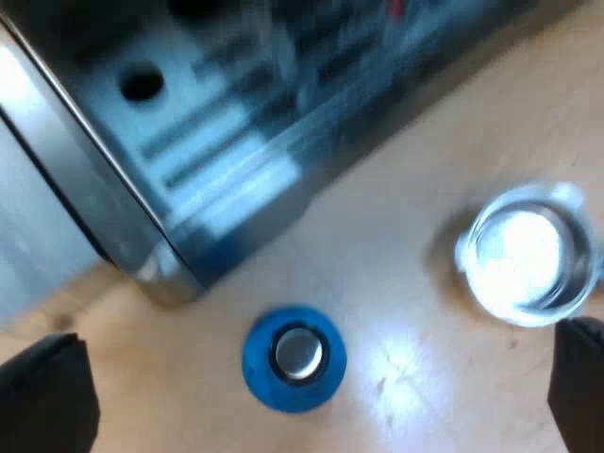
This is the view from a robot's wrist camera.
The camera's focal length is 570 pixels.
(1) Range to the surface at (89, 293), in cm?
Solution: 26.7 centimetres
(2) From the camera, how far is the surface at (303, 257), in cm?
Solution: 29.2 centimetres
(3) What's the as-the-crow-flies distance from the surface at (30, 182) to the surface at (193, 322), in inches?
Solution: 3.8 inches
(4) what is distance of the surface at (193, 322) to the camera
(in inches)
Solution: 11.1 inches
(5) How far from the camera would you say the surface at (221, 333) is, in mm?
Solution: 283 millimetres
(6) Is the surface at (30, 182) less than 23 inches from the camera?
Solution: Yes
